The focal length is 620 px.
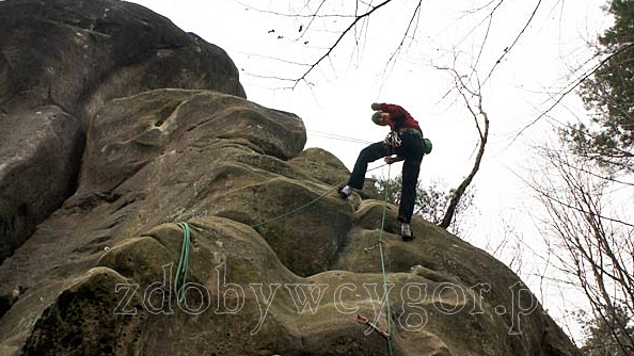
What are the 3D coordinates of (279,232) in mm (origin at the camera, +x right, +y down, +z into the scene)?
(-407, 592, 6697)

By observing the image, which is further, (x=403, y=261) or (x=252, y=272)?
(x=403, y=261)

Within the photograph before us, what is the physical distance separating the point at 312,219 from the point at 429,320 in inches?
78.0

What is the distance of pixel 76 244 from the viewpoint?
808 centimetres

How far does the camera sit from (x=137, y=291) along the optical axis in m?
4.24

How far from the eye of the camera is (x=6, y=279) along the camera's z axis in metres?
7.68

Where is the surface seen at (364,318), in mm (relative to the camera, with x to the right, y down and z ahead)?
(388, 1145, 5043)

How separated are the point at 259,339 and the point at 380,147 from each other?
445cm

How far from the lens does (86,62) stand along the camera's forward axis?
11357 mm

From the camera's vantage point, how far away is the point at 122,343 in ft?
13.2

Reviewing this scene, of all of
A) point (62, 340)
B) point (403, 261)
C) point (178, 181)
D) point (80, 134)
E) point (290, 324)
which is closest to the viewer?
point (62, 340)

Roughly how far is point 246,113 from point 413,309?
491 cm

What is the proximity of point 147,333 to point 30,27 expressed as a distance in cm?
863

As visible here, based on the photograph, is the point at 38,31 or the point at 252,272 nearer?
the point at 252,272

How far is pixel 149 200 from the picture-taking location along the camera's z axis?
8113 millimetres

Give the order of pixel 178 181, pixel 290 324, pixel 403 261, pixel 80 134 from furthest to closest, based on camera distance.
1. pixel 80 134
2. pixel 178 181
3. pixel 403 261
4. pixel 290 324

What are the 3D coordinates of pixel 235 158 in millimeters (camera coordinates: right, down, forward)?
(-1054, -254, 8082)

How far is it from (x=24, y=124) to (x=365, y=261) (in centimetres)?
593

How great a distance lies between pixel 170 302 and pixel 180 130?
5598 mm

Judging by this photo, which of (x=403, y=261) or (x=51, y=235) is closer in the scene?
(x=403, y=261)

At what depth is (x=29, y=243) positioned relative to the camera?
331 inches

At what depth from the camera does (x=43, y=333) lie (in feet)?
12.8

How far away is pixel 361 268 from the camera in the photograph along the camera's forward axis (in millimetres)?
6693
